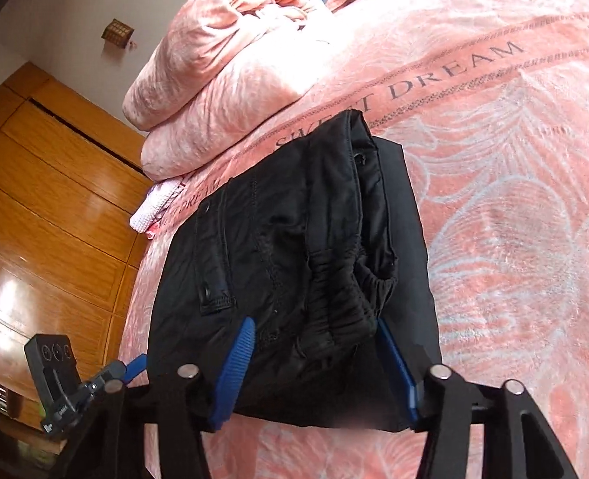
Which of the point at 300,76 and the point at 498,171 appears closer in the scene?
the point at 498,171

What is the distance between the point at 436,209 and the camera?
190 mm

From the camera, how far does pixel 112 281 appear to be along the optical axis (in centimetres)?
156.6

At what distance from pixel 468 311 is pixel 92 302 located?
2.005 m

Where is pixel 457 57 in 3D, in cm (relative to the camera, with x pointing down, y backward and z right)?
(-25.3, -24.6, 21.2)

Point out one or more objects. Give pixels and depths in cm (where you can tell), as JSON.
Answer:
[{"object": "wooden wardrobe", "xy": [39, 196]}, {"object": "pants", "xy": [286, 230], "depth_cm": 17.0}]

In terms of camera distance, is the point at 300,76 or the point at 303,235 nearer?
the point at 303,235

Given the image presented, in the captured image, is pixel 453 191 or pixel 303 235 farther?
pixel 453 191

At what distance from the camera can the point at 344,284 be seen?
0.124 m

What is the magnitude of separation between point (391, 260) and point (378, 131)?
216mm

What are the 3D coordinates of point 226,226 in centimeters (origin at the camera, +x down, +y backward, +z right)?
(-1.1, -21.9, -5.7)

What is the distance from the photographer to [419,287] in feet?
0.419

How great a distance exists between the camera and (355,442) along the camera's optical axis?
5.81 inches

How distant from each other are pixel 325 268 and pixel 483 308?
10.7cm

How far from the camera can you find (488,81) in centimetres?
19.7

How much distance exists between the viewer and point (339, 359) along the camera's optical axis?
0.128 meters

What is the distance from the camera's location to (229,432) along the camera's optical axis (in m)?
0.235

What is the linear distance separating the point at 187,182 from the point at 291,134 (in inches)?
19.41
